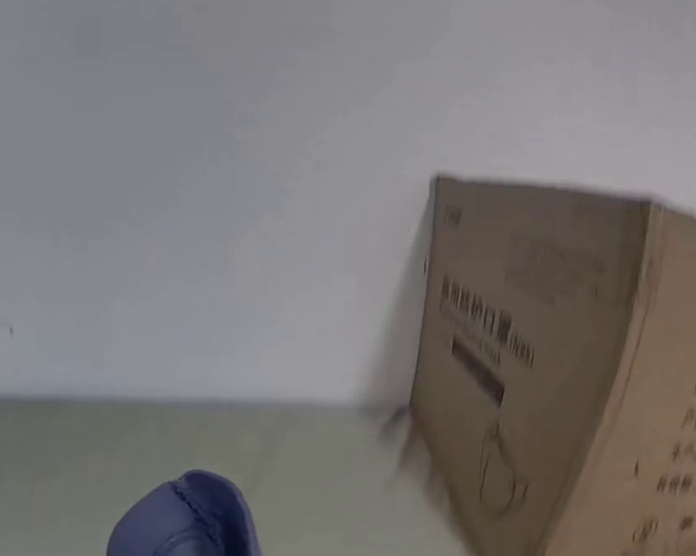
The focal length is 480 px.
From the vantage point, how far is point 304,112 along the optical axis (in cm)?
92.6

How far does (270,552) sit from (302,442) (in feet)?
1.01

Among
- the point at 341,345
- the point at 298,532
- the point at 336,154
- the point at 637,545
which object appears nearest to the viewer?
the point at 637,545

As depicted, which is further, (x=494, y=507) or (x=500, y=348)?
(x=500, y=348)

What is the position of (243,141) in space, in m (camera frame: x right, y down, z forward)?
(-0.192, -0.274, 0.916)

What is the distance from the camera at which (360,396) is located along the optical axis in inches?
41.61

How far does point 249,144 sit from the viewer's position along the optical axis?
919mm

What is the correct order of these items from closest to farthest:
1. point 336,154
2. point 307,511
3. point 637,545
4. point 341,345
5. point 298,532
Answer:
1. point 637,545
2. point 298,532
3. point 307,511
4. point 336,154
5. point 341,345

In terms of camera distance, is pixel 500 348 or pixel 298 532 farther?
pixel 500 348

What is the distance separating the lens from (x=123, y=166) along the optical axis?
87.8 cm

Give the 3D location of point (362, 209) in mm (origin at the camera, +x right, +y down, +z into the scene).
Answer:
(31, -140, 981)

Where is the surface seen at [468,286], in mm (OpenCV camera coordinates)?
(206, 8, 815)

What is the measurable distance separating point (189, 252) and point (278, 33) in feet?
1.57

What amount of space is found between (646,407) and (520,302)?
232 mm

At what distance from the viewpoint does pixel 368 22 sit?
2.978 feet

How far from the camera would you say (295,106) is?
36.25 inches

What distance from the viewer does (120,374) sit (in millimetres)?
947

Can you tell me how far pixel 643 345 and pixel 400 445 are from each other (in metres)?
0.56

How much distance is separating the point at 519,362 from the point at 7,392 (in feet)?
3.52

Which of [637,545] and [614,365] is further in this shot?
[637,545]

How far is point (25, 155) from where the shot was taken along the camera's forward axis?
83.0cm

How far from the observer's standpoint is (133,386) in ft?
3.14

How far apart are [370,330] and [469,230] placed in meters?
0.33
